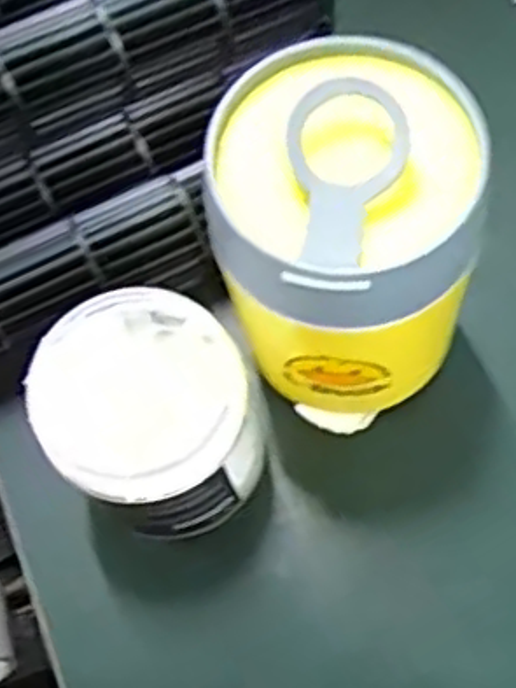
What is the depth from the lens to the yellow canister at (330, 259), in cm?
36.0
